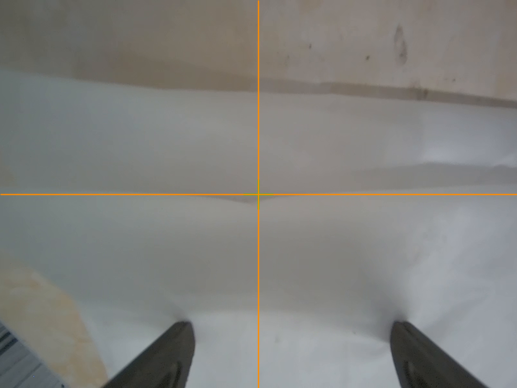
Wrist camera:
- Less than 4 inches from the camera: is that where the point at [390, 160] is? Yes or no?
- Yes
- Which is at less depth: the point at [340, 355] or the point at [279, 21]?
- The point at [279, 21]
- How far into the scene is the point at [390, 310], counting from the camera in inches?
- 3.5 inches
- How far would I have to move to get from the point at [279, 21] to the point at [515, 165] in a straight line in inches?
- 3.8 inches
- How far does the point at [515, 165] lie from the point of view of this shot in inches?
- 2.7 inches
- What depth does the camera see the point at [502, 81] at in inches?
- 2.6 inches
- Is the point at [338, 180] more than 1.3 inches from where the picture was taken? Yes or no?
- Yes
